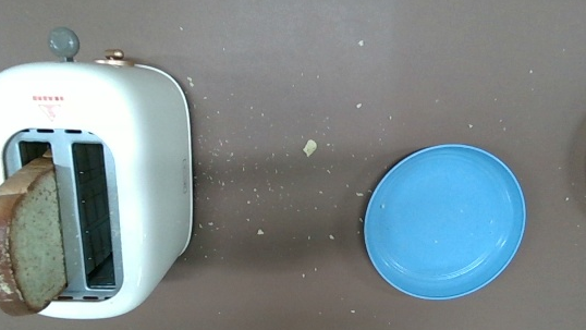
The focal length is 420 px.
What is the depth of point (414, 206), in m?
0.52
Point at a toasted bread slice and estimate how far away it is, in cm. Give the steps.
Location: (20, 235)
Edges: (13, 175), (28, 312)
Size in pixels = sqrt((28 - 13)^2 + (312 - 175)^2) = 138 px
Actual size: about 10.2 cm
Depth = focal length * actual size / size in pixels = 420 * 10.2 / 138 = 31.0 cm
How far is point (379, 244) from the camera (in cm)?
53.0
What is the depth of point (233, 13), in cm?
46.5
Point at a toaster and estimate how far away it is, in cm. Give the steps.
Location: (109, 117)
Edges: (83, 62), (92, 318)
Size in pixels = sqrt((92 - 83)^2 + (318 - 62)^2) = 256 px
Actual size: about 21.7 cm
Depth = focal length * actual size / size in pixels = 420 * 21.7 / 256 = 35.6 cm
